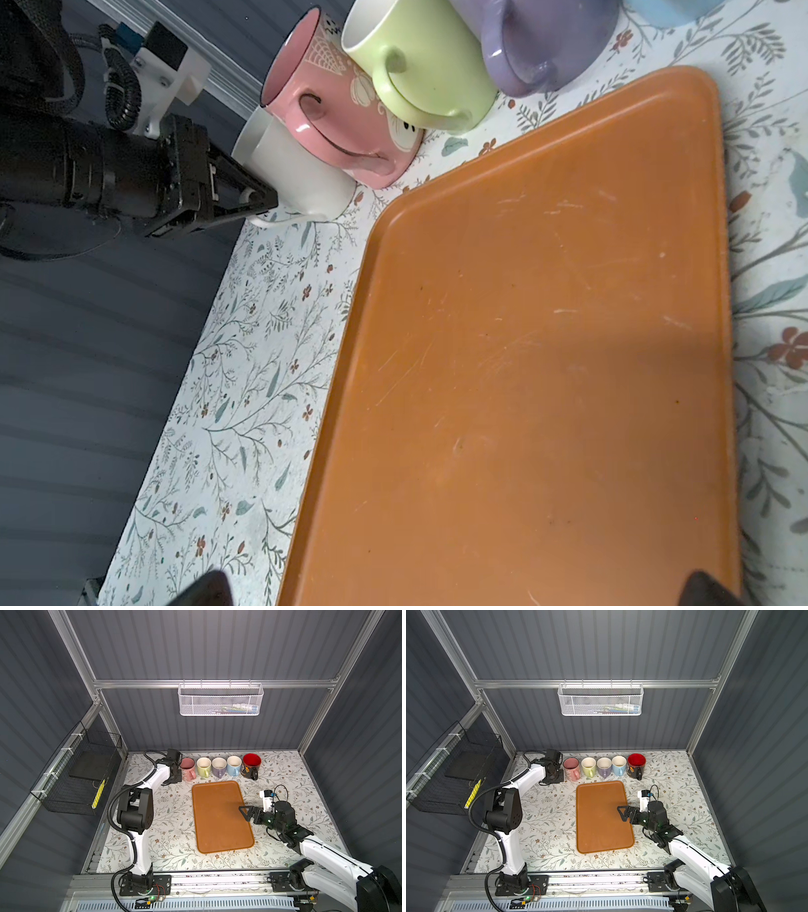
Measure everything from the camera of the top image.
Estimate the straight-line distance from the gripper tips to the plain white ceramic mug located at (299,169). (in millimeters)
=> 406 millimeters
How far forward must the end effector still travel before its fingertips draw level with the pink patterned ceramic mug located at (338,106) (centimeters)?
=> 33.2 centimeters
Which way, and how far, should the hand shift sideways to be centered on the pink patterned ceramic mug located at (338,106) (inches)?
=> 3.5 inches to the left
